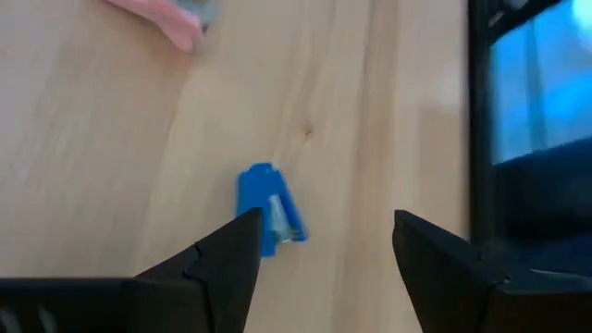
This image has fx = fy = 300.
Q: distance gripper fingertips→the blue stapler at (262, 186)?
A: about 3.2 cm
